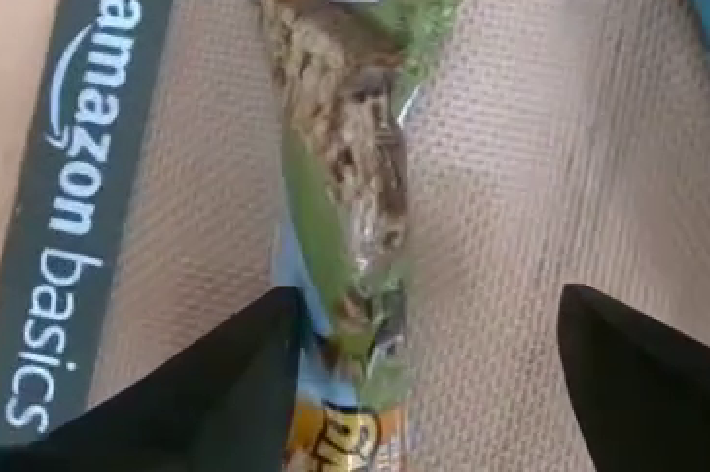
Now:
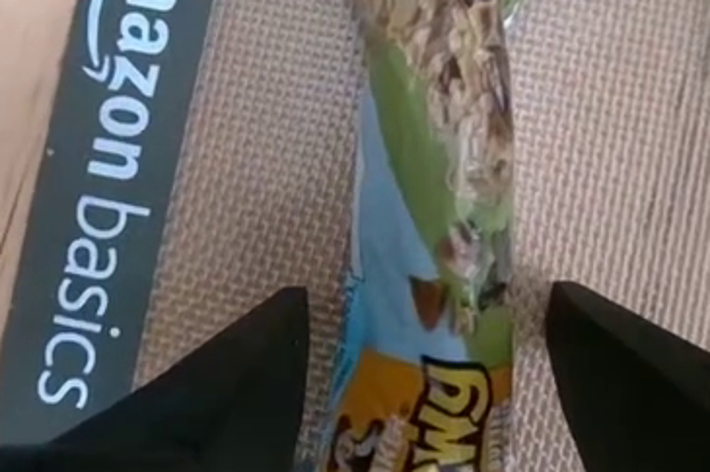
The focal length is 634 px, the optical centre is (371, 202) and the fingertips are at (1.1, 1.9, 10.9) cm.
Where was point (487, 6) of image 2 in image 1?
[377, 102]
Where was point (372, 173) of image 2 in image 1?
[284, 239]
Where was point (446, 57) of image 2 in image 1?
[341, 146]
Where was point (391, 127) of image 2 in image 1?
[296, 204]
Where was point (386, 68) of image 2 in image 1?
[292, 154]
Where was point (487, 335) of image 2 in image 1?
[374, 383]
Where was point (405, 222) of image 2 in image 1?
[308, 285]
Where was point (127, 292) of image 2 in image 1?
[82, 332]
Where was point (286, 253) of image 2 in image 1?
[218, 300]
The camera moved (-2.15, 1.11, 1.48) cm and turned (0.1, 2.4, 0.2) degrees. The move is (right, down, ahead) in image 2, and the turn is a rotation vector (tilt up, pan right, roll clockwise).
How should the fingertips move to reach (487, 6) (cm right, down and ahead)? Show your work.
Match in image 1: (377, 102)
Lens distortion: small
Without the rotation = (377, 102) rotated by (-0.1, -2.4, -0.2) degrees = (350, 103)
Disparity in x = 350 - 487 = -137 px
Pixels from centre = 350 - 371 = -21 px
Depth = (focal length * move right - pixels from centre * move ahead) / disparity = (634 * (-2.15) - (-21) * 1.48) / (-137) = (-1363.1 - (-31.08)) / (-137) = -1332.02 / (-137) = 9.7 cm
Right of the camera = (x - centre x) * depth / focal length = (487 - 371) * 9.7 / 634 = 1.8 cm
Down from the camera = (y - centre y) * depth / focal length = (6 - 202) * 9.7 / 634 = -3.0 cm
Offset = (right, down, depth) - fingertips = (1.8, -3.0, 9.7) - (1.1, 1.9, 10.9) = (0.7, -4.9, -1.2) cm
Between the fingers? no
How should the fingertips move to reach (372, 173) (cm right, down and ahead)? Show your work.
Match in image 1: (284, 239)
Lens distortion: small
Without the rotation = (284, 239) rotated by (-0.1, -2.4, -0.2) degrees = (257, 241)
Disparity in x = 257 - 372 = -115 px
Pixels from centre = 257 - 371 = -114 px
Depth = (focal length * move right - pixels from centre * move ahead) / disparity = (634 * (-2.15) - (-114) * 1.48) / (-115) = (-1363.1 - (-168.72)) / (-115) = -1194.38 / (-115) = 10.4 cm
Right of the camera = (x - centre x) * depth / focal length = (372 - 371) * 10.4 / 634 = 0.0 cm
Down from the camera = (y - centre y) * depth / focal length = (173 - 202) * 10.4 / 634 = -0.5 cm
Offset = (right, down, depth) - fingertips = (0.0, -0.5, 10.4) - (1.1, 1.9, 10.9) = (-1.1, -2.4, -0.5) cm
Between the fingers? no
